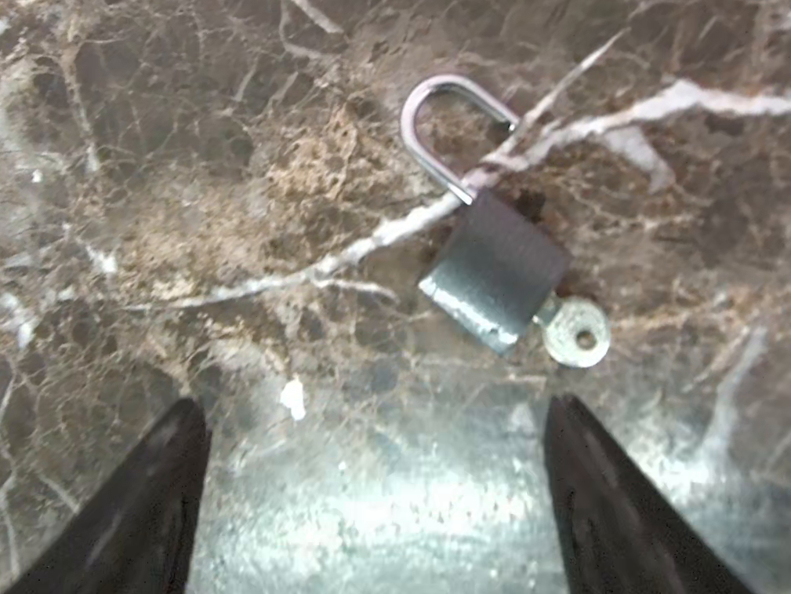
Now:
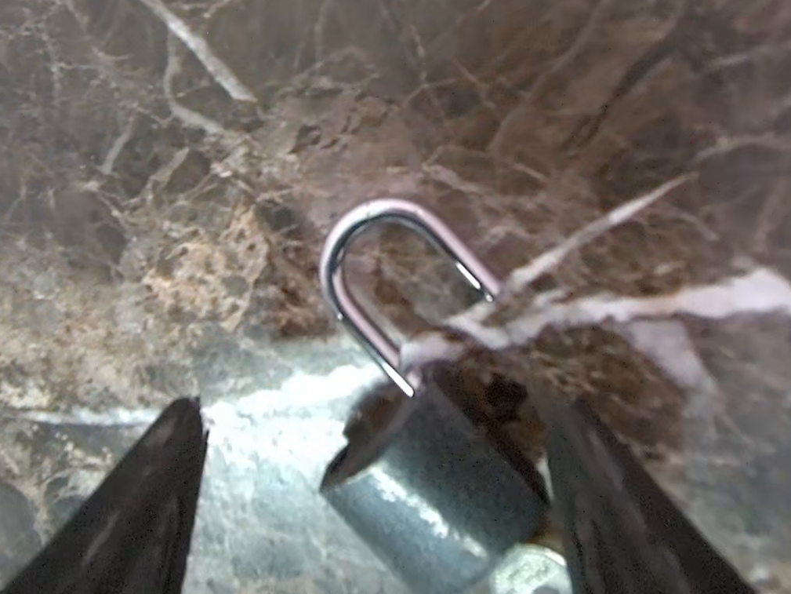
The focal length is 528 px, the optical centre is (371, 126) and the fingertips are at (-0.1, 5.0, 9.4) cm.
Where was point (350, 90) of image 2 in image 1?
[406, 13]
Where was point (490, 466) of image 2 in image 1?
[530, 234]
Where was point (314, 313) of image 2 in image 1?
[393, 172]
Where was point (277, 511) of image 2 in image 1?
[375, 335]
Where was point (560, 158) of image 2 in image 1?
[545, 33]
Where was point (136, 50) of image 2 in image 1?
[259, 12]
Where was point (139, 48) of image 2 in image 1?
[261, 10]
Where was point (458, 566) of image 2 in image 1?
[515, 326]
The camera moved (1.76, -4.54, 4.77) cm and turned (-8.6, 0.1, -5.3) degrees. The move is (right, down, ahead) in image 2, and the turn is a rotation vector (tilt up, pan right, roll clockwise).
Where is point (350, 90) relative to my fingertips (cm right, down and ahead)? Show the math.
Match in image 1: (406, 13)
Lens distortion: small
Corrected for the turn = (406, 13) rotated by (8.6, -0.1, 5.3) degrees = (421, -69)
Disparity in y = -69 - 90 = -159 px
Pixels from centre = -69 - 126 = -195 px
Depth = (focal length * move down - pixels from centre * move ahead) / disparity = (528 * (-4.54) - (-195) * 4.77) / (-159) = (-2397.12 - (-930.15)) / (-159) = -1466.97 / (-159) = 9.2 cm
Right of the camera = (x - centre x) * depth / focal length = (350 - 371) * 9.2 / 528 = -0.4 cm
Down from the camera = (y - centre y) * depth / focal length = (90 - 126) * 9.2 / 528 = -0.6 cm
Offset = (right, down, depth) - fingertips = (-0.4, -0.6, 9.2) - (-0.1, 5.0, 9.4) = (-0.3, -5.6, -0.2) cm
Between the fingers? no
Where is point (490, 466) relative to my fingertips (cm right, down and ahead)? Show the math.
Match in image 1: (530, 234)
Lens distortion: small
Corrected for the turn = (530, 234) rotated by (8.6, -0.1, 5.3) degrees = (519, 167)
Disparity in y = 167 - 466 = -299 px
Pixels from centre = 167 - 126 = 41 px
Depth = (focal length * move down - pixels from centre * move ahead) / disparity = (528 * (-4.54) - 41 * 4.77) / (-299) = (-2397.12 - 195.57) / (-299) = -2592.69 / (-299) = 8.7 cm
Right of the camera ≈ 2.0 cm
Down from the camera ≈ 5.3 cm
Offset = (right, down, depth) - fingertips = (2.0, 5.3, 8.7) - (-0.1, 5.0, 9.4) = (2.1, 0.3, -0.7) cm
Between the fingers? maybe
